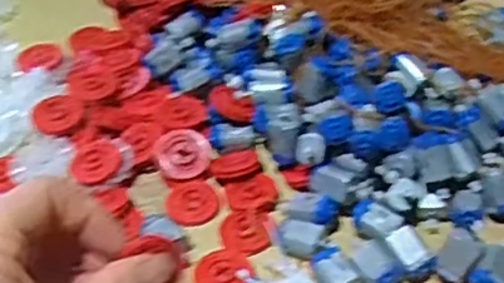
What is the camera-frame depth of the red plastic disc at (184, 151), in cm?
47.5
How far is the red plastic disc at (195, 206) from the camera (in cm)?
45.9
